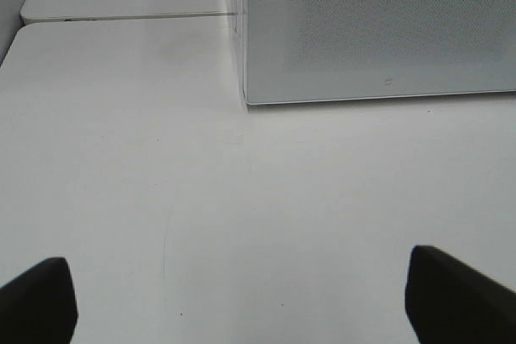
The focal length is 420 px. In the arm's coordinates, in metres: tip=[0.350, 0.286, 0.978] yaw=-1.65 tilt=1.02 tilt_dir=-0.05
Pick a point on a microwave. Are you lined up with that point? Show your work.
Microwave: at (306, 50)
Spot straight below the gripper: below the image
Offset right in the image ~ 0.072 m
Offset up in the image ~ 0.371 m
Image right, in the arm's axes = (cos(yaw), sin(yaw)) = (cos(-1.65), sin(-1.65)) = (-0.079, -0.997)
Image up, in the arm's axes = (-sin(yaw), cos(yaw)) = (0.997, -0.079)
Move = offset right * image right + offset up * image up = 0.072 * (-0.079, -0.997) + 0.371 * (0.997, -0.079) = (0.364, -0.101) m
Goal = tip + move = (0.350, 0.286) + (0.364, -0.101) = (0.714, 0.185) m
Length of the move = sqrt(0.364**2 + (-0.101)**2) = 0.378 m
Lined up (within 0.02 m)? 0.378 >= 0.02, so no
